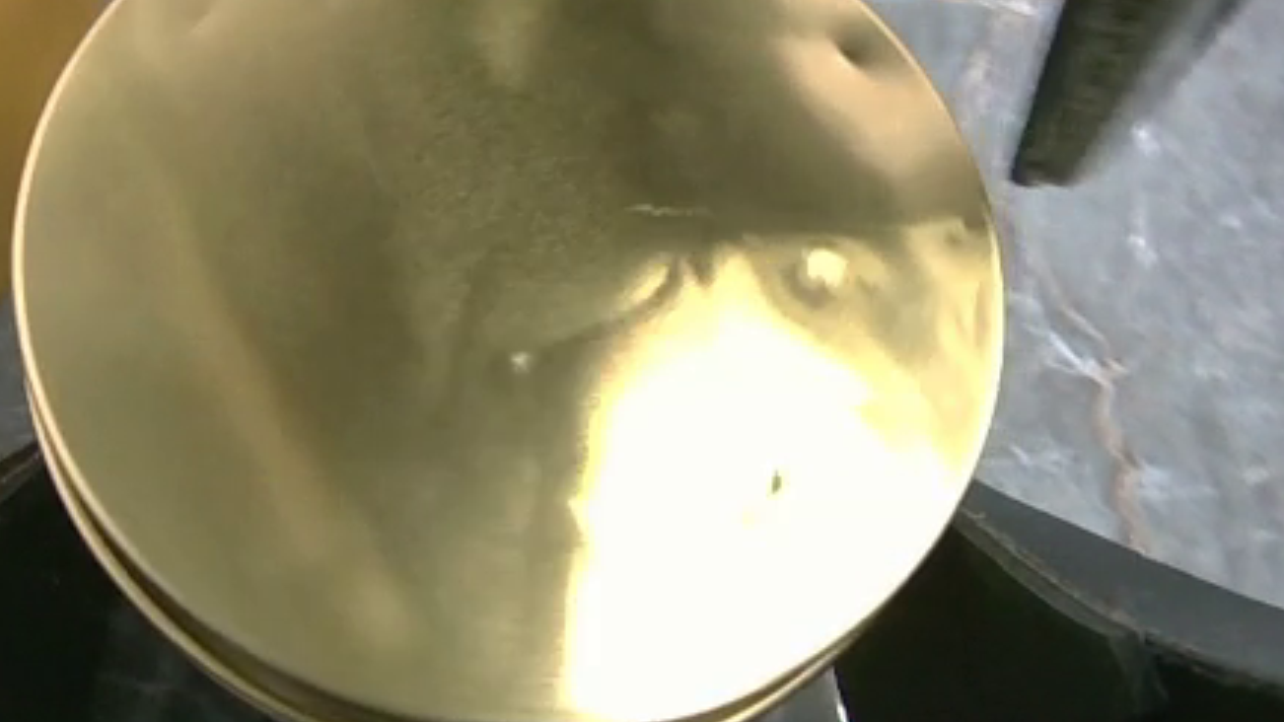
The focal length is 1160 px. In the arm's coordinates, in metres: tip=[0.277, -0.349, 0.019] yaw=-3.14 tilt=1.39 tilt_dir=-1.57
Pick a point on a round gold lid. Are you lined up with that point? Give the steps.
Round gold lid: at (513, 279)
Spot straight below the gripper: (463, 435)
Gap right in the image ≈ 0.003 m
Gap up in the image ≈ -0.011 m (measured parallel to the ground, though from here the point appears above the landing spot)
Image right, in the arm's axes = (cos(yaw), sin(yaw)) = (cos(-3.14), sin(-3.14)) = (-1.000, -0.002)
Image up, in the arm's axes = (-sin(yaw), cos(yaw)) = (0.002, -1.000)
Move = gap right * image right + gap up * image up = 0.003 * (-1.000, -0.002) + (-0.011) * (0.002, -1.000) = (-0.003, 0.011) m
Target = tip + move = (0.277, -0.349) + (-0.003, 0.011) = (0.274, -0.338) m
Length of the move = sqrt((-0.003)^2 + 0.011^2) = 0.011 m
Lined up (within 0.02 m)? 0.011 < 0.02, so yes
